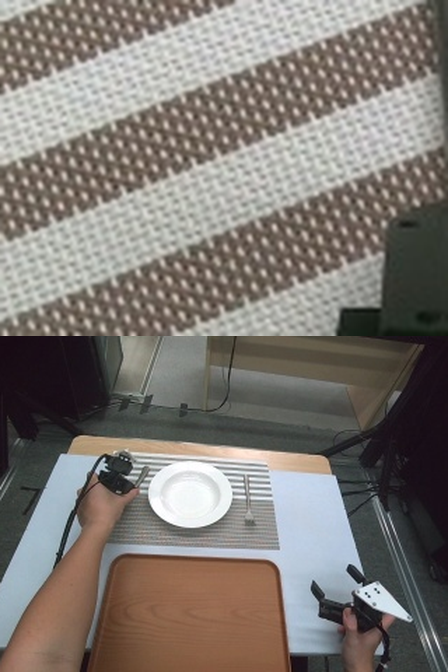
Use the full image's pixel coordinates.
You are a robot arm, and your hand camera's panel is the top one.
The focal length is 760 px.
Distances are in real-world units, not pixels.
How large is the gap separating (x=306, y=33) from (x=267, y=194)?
0.086ft

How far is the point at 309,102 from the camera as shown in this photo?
11.9cm

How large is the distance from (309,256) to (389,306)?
0.037 meters

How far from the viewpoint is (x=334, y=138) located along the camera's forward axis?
0.116m

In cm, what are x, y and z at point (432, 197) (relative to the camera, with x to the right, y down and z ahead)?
(2.8, 0.4, 9.9)

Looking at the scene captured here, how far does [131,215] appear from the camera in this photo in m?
0.122

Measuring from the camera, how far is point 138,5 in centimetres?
13.1

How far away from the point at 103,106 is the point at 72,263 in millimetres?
25

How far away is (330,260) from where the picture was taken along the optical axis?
0.366ft

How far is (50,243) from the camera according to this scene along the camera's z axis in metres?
0.124

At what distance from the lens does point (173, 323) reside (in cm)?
11.6

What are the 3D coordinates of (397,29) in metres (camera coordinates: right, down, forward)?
(0.027, -0.021, 0.117)

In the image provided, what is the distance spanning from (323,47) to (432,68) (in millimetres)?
19

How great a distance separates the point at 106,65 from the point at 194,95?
0.050 ft

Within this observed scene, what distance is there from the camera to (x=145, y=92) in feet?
0.415

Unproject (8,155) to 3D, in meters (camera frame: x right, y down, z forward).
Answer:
(-0.032, -0.001, 0.130)

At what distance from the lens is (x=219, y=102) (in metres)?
0.123
